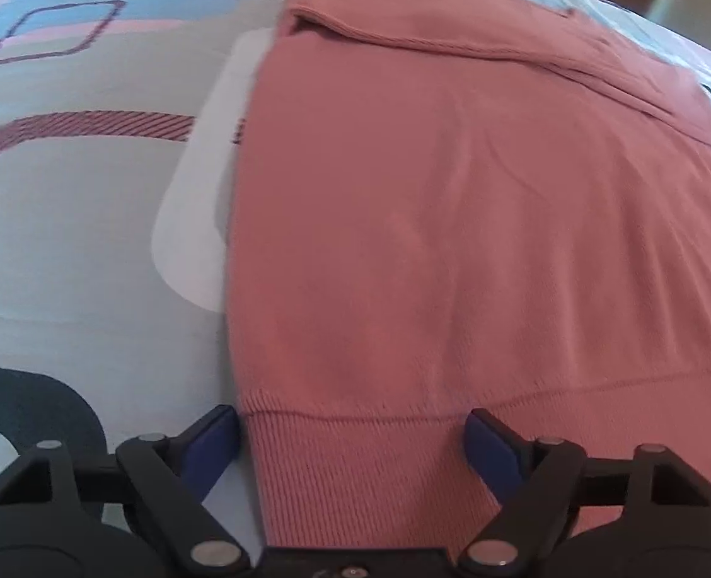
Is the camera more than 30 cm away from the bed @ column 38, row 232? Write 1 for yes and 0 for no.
0
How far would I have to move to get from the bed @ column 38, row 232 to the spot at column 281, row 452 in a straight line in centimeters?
14
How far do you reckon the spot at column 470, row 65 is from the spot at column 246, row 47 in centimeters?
16
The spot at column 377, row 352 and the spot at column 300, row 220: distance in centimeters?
7
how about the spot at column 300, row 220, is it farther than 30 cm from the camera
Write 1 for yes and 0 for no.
0
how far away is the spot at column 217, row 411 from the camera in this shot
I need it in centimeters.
13
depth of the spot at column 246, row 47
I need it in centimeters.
27
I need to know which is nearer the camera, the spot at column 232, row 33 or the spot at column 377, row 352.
spot at column 377, row 352
